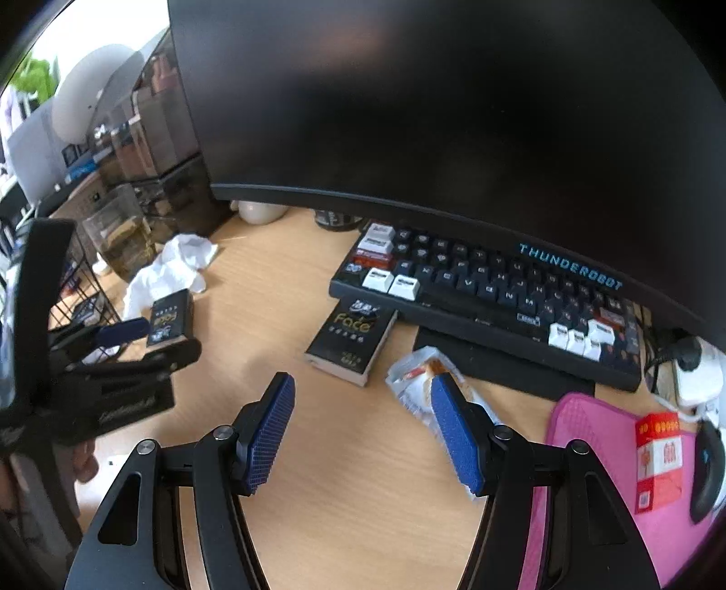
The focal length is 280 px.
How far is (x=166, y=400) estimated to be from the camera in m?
0.116

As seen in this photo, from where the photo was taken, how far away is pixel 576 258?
118mm

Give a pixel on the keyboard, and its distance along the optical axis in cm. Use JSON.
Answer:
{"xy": [490, 291], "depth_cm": 21.3}

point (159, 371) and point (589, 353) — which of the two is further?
point (589, 353)

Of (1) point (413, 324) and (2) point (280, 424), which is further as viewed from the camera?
(1) point (413, 324)

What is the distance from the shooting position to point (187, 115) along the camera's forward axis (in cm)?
22.8

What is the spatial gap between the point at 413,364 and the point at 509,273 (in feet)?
0.410

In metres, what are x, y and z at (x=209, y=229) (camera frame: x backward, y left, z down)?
(-0.342, 0.215, -0.107)

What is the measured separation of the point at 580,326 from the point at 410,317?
15.1 centimetres

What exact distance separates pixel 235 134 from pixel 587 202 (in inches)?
8.45

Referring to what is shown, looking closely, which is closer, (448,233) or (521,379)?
(448,233)

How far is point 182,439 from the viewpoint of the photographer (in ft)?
0.549

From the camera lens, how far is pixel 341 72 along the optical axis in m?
0.101

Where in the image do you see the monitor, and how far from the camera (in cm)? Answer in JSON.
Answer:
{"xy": [431, 114], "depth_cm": 10.3}

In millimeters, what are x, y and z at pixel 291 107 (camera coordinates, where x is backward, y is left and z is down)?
(-125, 40, -111)

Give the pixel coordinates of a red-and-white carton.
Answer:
[658, 459]

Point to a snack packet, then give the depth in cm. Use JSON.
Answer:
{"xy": [420, 381], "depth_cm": 16.5}

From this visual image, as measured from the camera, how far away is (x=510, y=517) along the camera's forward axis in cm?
4.2

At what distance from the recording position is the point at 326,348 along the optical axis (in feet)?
0.648

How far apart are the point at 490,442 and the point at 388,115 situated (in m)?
0.142

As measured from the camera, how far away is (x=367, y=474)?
6.12 inches

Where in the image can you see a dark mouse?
(706, 472)
